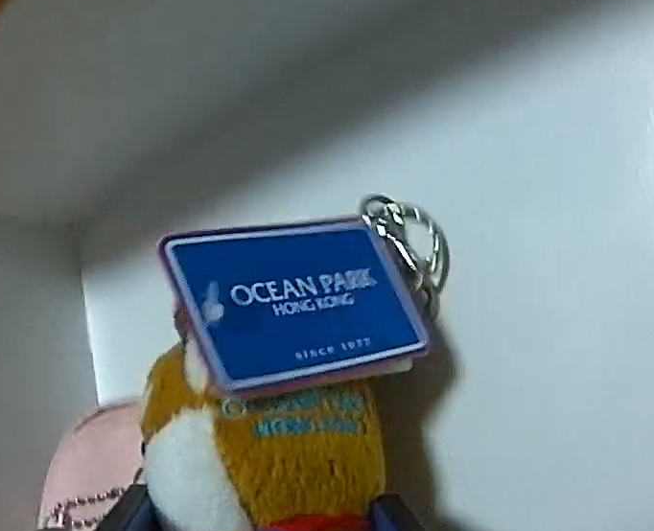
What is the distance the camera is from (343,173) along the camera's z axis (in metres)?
0.211

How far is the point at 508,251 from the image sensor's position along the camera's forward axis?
178 millimetres

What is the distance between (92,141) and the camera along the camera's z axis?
0.227 metres

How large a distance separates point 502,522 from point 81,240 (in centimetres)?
19.6

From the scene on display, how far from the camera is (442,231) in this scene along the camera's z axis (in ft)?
0.623

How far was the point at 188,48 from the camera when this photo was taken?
0.194 meters

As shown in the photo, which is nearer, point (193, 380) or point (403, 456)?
point (193, 380)

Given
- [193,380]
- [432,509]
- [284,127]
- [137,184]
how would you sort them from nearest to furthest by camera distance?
[193,380], [432,509], [284,127], [137,184]

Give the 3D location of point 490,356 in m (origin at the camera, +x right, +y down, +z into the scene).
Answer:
(0.041, 0.022, 0.176)

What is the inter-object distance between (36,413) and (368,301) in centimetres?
15.6

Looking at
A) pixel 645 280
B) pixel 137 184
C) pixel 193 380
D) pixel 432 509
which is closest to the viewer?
pixel 193 380

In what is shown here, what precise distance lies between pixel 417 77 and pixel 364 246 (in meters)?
0.074

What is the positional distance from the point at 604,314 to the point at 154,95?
0.143 m

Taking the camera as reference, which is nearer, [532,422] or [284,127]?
[532,422]

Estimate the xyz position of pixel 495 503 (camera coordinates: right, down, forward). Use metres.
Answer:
(0.043, 0.058, 0.169)

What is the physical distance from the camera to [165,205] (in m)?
0.252

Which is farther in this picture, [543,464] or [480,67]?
[480,67]

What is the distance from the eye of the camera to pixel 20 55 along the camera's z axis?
176mm

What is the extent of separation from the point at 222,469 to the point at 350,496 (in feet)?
0.081

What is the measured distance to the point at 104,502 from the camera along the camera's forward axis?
20.7cm

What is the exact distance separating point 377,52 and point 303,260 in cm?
9.4

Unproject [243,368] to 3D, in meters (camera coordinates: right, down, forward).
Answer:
(-0.015, 0.018, 0.126)

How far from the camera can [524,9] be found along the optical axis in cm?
18.4
